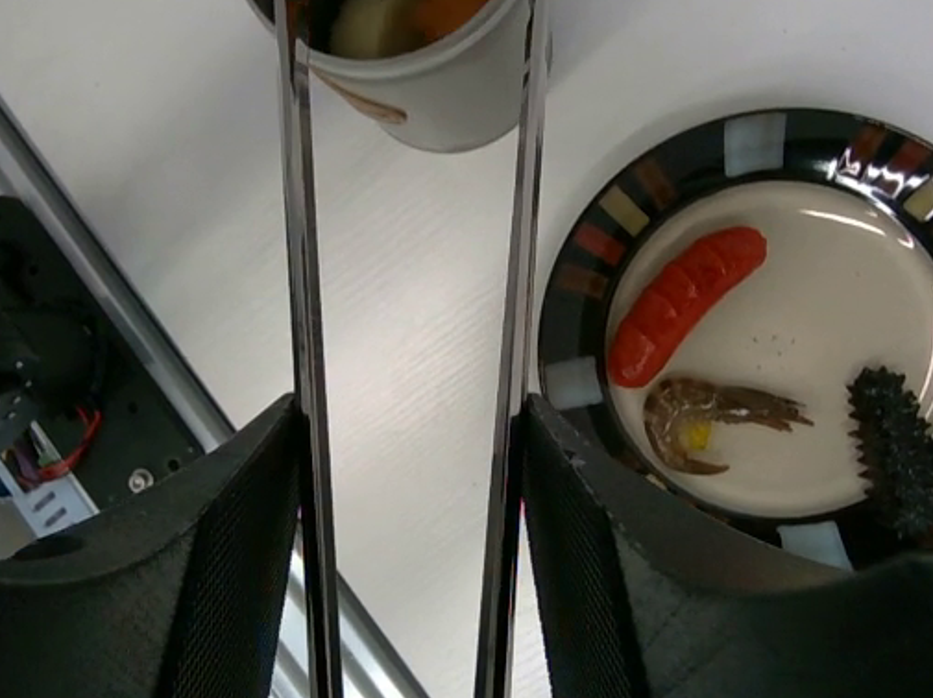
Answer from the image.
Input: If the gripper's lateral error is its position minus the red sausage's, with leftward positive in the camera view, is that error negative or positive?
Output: positive
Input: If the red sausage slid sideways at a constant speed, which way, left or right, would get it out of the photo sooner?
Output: right
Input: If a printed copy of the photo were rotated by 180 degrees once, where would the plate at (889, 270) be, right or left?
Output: left
